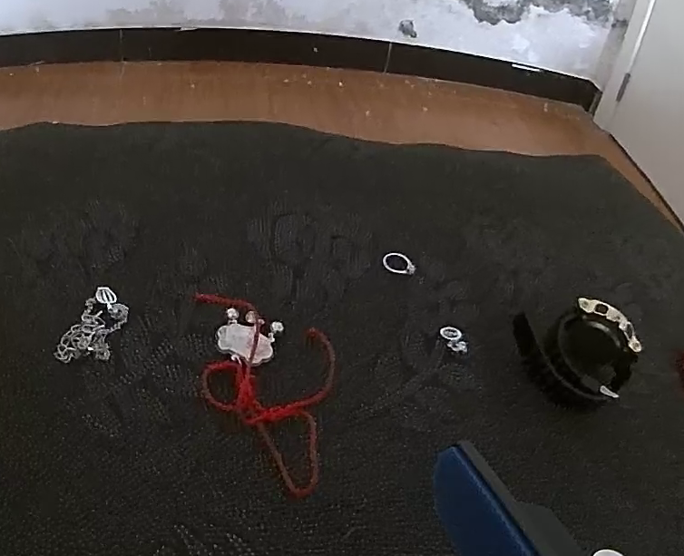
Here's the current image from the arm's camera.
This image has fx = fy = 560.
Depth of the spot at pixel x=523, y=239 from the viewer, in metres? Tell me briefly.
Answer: Depth: 0.432 m.
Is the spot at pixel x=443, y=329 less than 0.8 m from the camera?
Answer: yep
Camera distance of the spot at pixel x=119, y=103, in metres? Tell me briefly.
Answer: 1.267 m.
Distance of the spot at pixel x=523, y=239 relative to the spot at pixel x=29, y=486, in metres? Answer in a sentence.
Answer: I'd say 0.383 m.
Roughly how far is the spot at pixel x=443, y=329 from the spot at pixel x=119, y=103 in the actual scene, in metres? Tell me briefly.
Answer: About 1.201 m apart.
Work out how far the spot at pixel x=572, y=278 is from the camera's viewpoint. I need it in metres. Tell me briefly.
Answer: About 0.414 m from the camera.
